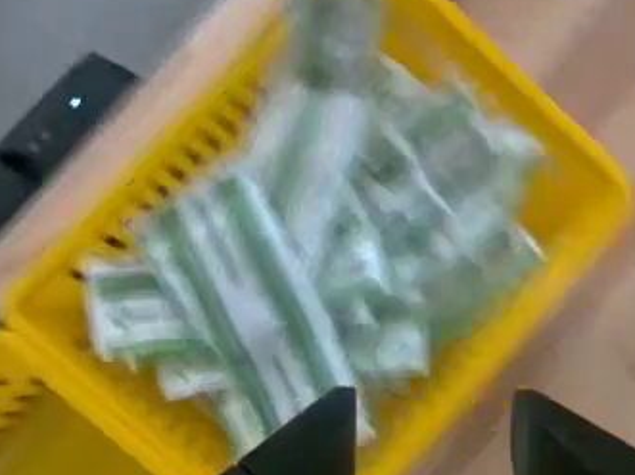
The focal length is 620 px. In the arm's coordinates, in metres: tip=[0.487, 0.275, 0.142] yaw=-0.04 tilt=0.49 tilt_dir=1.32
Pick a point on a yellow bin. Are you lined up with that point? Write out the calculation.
Yellow bin: at (578, 203)
Where the gripper would land: (391, 419)
Error right in the picture ≈ 0.058 m
Error up in the picture ≈ 0.065 m
Picture right, in the arm's axes = (cos(yaw), sin(yaw)) = (cos(-0.04), sin(-0.04)) = (0.999, -0.040)
Picture up, in the arm's axes = (-sin(yaw), cos(yaw)) = (0.040, 0.999)
Move = error right · picture right + error up · picture up = 0.058 · (0.999, -0.040) + 0.065 · (0.040, 0.999) = (0.061, 0.063) m
Goal = tip + move = (0.487, 0.275) + (0.061, 0.063) = (0.548, 0.338) m
Length of the move = √(0.061² + 0.063²) = 0.088 m
Lined up (within 0.02 m)? 0.088 ≥ 0.02, so no
